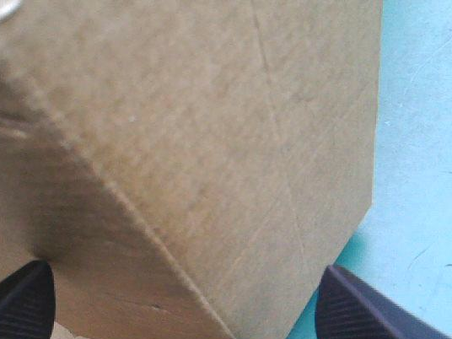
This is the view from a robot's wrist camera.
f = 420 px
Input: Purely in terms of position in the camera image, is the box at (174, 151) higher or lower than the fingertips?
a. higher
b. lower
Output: a. higher
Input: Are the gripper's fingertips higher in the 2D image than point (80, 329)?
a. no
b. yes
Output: b. yes
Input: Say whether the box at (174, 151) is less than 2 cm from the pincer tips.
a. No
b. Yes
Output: a. No
